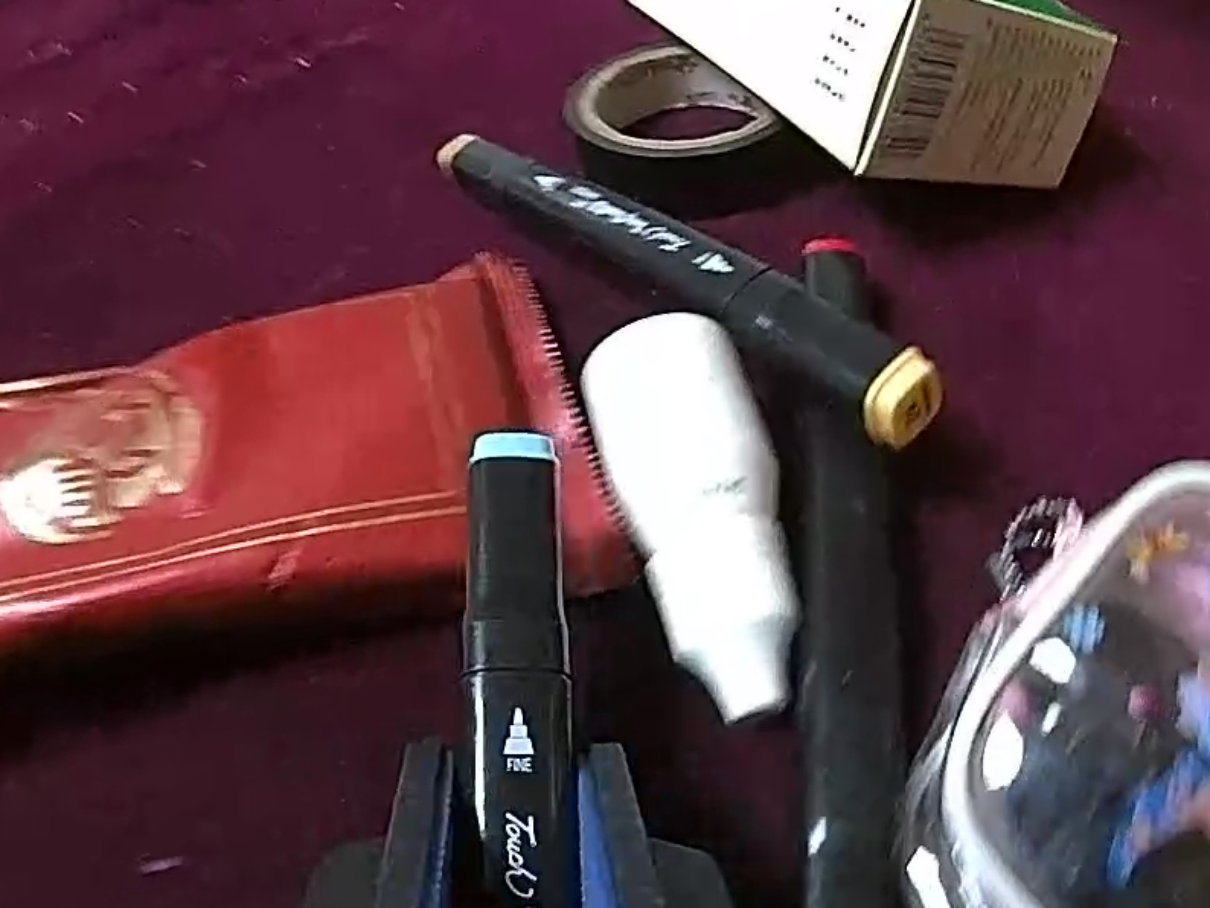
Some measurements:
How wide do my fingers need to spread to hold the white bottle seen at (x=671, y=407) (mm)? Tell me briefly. Side to side, the width of the white bottle seen at (x=671, y=407) is about 23 millimetres.
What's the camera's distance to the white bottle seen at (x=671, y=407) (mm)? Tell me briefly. The white bottle seen at (x=671, y=407) appears at a camera distance of 146 millimetres.
